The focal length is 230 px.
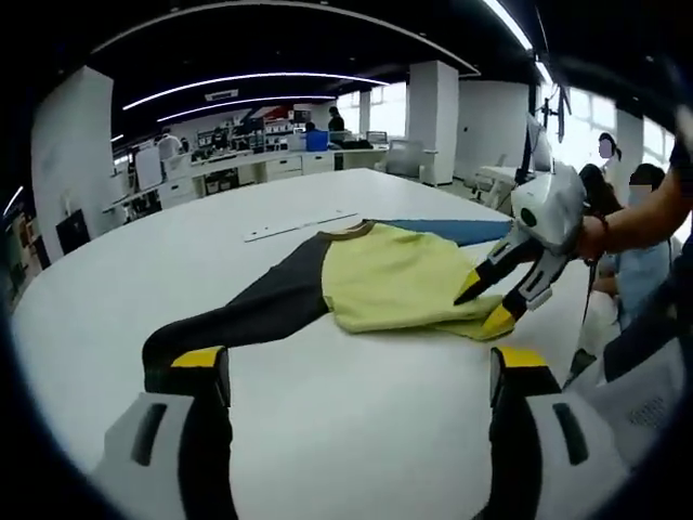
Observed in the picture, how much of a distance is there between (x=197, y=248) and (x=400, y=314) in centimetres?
45.6

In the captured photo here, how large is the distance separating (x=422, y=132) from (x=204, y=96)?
573.2 cm

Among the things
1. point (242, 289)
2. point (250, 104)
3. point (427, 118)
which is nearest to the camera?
point (242, 289)

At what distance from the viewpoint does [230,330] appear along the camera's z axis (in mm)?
241

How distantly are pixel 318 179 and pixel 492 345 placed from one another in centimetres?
94.6

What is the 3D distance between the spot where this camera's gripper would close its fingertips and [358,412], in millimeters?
107

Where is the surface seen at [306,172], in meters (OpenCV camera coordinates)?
(-0.552, -0.895, 2.381)

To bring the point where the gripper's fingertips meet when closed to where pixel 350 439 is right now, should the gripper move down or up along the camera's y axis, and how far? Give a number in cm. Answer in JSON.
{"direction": "down", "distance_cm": 11.0}

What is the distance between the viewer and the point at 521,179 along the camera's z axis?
2.425 ft

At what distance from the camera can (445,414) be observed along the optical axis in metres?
0.165

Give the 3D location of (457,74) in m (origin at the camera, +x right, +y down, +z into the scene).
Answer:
(2.189, -3.909, 3.466)

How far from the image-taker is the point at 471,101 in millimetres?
3949

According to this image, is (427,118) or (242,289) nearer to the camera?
(242,289)

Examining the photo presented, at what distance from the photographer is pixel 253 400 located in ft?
0.572

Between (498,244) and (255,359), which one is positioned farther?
(498,244)

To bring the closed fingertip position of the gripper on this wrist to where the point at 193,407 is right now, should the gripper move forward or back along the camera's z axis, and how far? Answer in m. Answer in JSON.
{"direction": "back", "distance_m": 0.077}

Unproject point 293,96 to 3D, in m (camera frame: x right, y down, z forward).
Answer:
(-1.932, -4.808, 5.629)

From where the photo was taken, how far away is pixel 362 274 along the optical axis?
35.2 cm

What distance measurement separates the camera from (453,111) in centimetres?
382.0

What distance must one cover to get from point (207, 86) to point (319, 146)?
4366 millimetres

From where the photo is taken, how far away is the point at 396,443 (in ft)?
0.474

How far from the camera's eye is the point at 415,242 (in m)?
0.438

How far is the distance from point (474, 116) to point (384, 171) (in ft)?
10.991

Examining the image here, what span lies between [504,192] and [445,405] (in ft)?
8.381

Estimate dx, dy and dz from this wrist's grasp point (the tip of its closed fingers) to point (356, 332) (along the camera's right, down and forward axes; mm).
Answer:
(2, 42, 137)

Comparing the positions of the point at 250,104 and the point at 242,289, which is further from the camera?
the point at 250,104

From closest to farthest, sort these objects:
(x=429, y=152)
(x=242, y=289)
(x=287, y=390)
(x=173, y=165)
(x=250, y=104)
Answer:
(x=287, y=390) → (x=242, y=289) → (x=173, y=165) → (x=429, y=152) → (x=250, y=104)
